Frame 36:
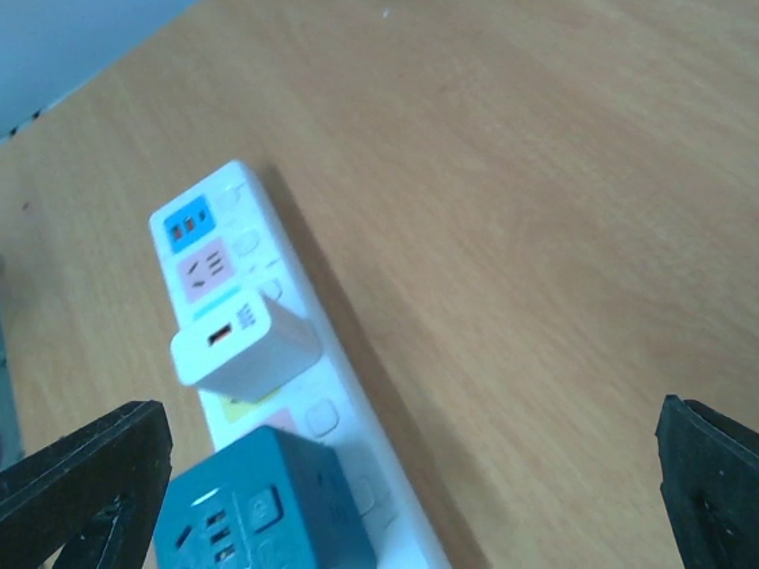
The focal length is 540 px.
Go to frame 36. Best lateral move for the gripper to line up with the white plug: left.
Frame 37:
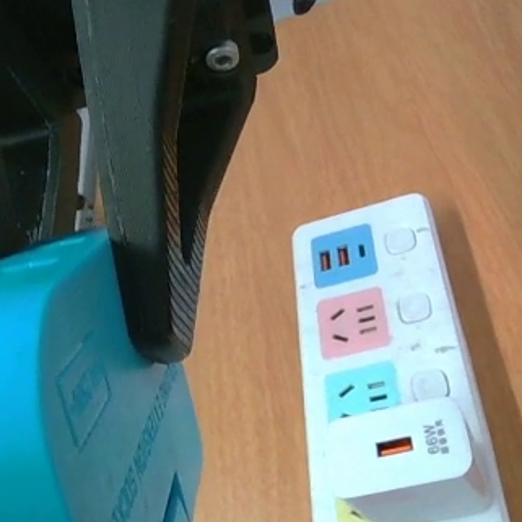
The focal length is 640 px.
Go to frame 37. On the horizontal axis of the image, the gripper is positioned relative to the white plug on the left.
